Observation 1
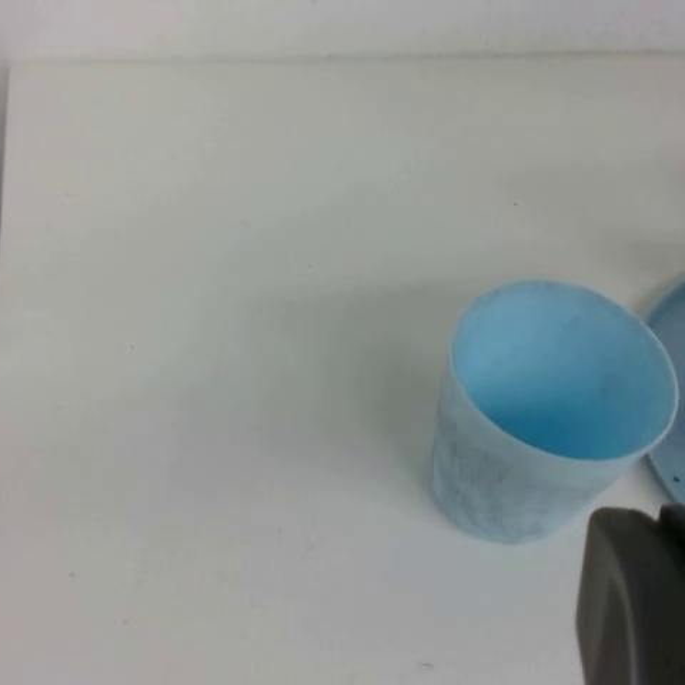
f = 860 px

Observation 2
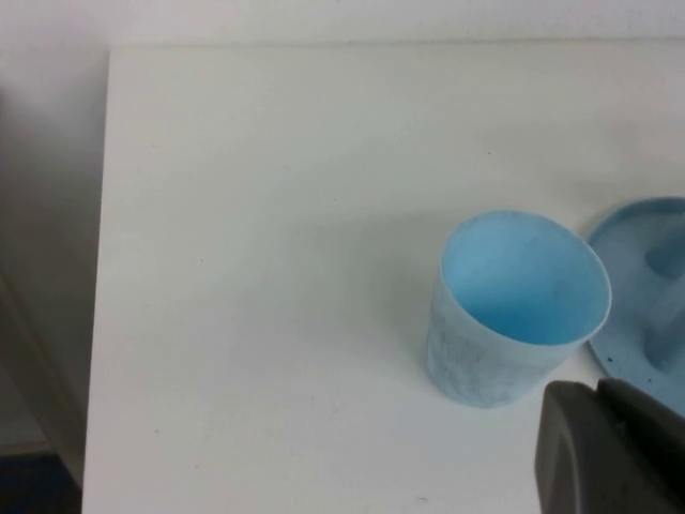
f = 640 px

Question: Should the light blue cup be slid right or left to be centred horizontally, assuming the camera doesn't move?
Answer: left

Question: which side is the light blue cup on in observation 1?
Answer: right

